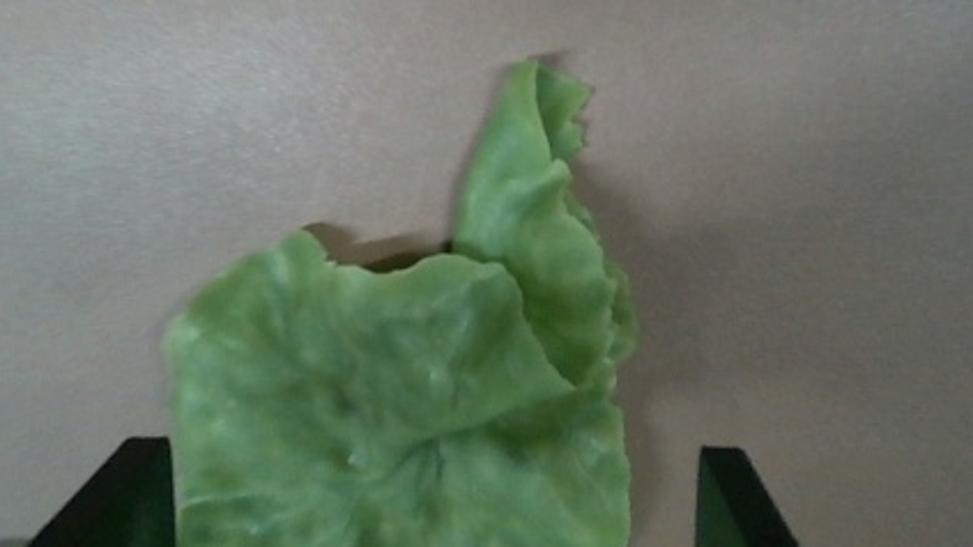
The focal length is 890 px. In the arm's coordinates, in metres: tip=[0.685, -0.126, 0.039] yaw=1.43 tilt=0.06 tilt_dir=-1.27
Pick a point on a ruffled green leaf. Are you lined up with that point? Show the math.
Ruffled green leaf: pixel (419, 444)
Where the gripper would land: (449, 435)
Gap right in the picture: about -0.007 m
Gap up in the picture: about -0.005 m
Picture right, in the arm's axes = (cos(yaw), sin(yaw)) = (cos(1.43), sin(1.43)) = (0.140, 0.990)
Picture up, in the arm's axes = (-sin(yaw), cos(yaw)) = (-0.990, 0.140)
Move = gap right * picture right + gap up * picture up = -0.007 * (0.140, 0.990) + (-0.005) * (-0.990, 0.140) = (0.004, -0.008) m
Goal = tip + move = (0.685, -0.126) + (0.004, -0.008) = (0.689, -0.134) m
Length of the move = sqrt(0.004^2 + (-0.008)^2) = 0.009 m
Lined up (within 0.02 m)? 0.009 < 0.02, so yes
